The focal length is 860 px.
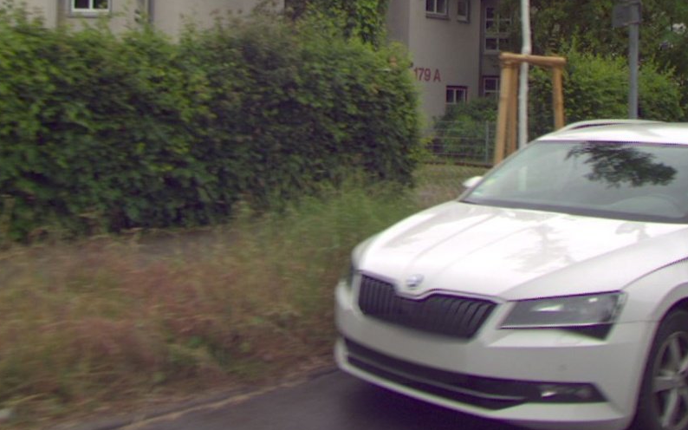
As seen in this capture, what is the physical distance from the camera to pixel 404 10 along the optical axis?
27.4 meters

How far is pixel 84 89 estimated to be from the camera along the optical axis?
8.46 meters

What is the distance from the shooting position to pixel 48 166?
8294 mm

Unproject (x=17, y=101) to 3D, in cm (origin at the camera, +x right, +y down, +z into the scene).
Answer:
(-314, -103, 801)

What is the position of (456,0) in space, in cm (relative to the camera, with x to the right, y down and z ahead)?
(374, -692, 2861)

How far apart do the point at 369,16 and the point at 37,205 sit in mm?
17760

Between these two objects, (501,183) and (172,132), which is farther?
(172,132)

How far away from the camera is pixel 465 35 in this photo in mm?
29168

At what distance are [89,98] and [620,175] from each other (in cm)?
515

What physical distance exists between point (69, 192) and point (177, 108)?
1540 millimetres

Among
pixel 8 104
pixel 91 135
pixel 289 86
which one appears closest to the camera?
pixel 8 104

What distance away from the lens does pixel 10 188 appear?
8.11 metres

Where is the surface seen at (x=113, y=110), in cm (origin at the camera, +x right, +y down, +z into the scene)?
(-243, -105, 884)

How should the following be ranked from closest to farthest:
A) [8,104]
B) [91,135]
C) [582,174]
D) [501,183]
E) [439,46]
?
1. [501,183]
2. [582,174]
3. [8,104]
4. [91,135]
5. [439,46]

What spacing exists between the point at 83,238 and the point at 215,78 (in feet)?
7.53

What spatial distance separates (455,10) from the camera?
1129 inches

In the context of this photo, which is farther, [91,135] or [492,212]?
[91,135]

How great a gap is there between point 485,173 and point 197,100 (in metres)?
4.46

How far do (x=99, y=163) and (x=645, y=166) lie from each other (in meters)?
5.19

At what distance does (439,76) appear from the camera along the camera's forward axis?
2842cm

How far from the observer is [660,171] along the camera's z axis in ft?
22.3

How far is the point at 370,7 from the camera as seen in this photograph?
964 inches

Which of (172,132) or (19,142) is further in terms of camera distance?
(172,132)
